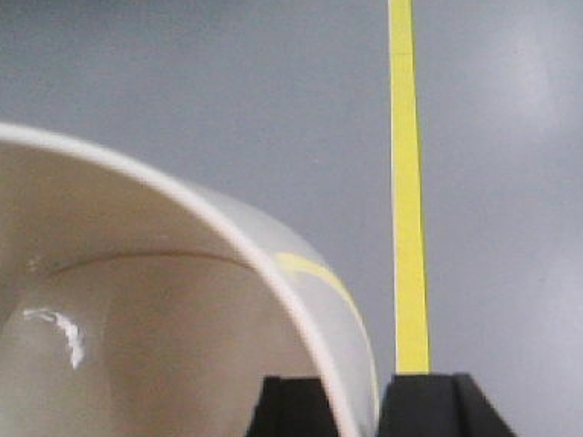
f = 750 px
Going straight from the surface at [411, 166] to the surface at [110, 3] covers 0.95 m.
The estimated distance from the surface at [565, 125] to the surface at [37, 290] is 1.46 m.
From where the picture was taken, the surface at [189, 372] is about 0.21 m away.
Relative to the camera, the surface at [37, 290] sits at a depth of 0.20 m.
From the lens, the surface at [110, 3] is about 1.97 m away.
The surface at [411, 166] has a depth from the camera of 1.48 m.
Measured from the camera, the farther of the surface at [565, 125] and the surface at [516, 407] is the surface at [565, 125].
